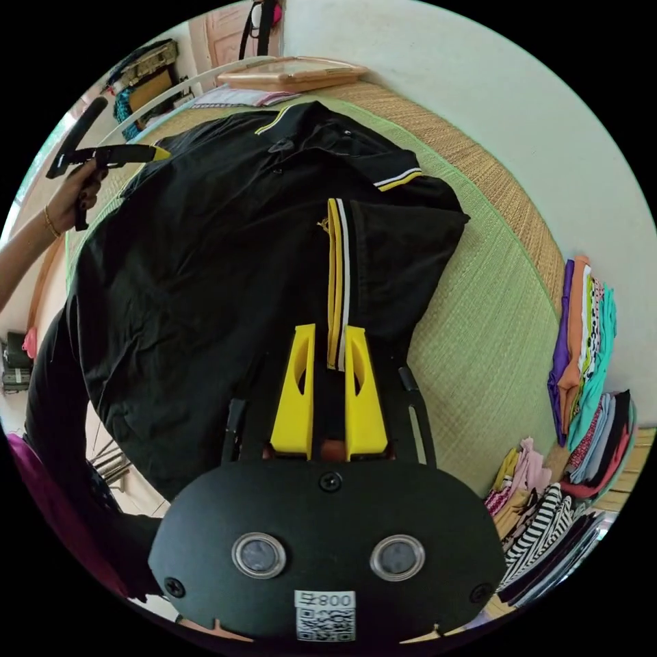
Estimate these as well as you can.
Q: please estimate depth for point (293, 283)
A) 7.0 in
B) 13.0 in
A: A
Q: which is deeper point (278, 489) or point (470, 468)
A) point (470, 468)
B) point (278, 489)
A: A
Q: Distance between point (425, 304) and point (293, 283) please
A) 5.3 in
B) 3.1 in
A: A
